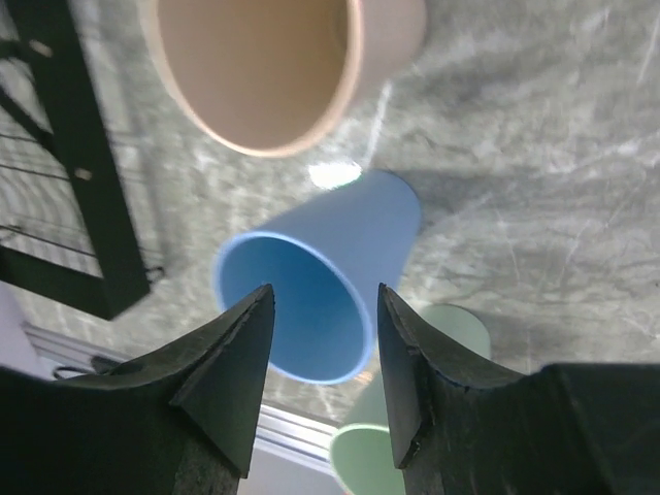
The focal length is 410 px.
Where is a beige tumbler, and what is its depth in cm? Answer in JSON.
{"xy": [266, 74], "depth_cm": 19.1}
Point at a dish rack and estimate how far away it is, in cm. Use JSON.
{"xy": [72, 250], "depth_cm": 49.6}
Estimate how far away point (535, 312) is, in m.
0.28
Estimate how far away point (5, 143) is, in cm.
45.7
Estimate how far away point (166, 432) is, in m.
0.06
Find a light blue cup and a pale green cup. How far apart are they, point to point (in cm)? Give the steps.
Light blue cup: at (326, 253), depth ≈ 16.8 cm
Pale green cup: at (361, 448), depth ≈ 25.0 cm
Gap in the image plane ≈ 12.4 cm
Depth gap = 25.0 - 16.8 = 8.2 cm
Total distance = √(gap in the image plane² + depth gap²) = √(12.4² + 8.2²) = 14.9 cm
